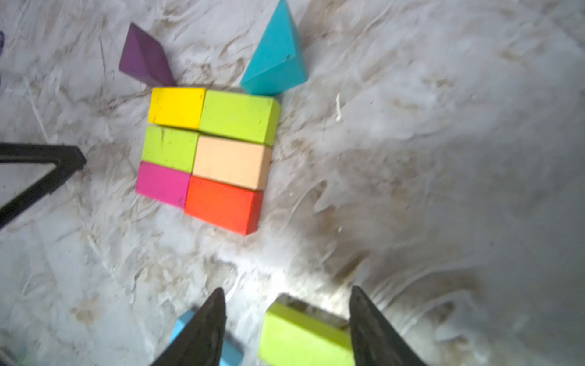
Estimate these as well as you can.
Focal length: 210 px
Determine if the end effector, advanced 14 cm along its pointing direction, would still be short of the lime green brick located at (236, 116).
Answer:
nope
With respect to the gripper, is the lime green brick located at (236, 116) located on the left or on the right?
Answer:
left
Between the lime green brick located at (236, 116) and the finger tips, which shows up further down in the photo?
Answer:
the finger tips
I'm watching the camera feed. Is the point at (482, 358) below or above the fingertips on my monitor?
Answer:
below
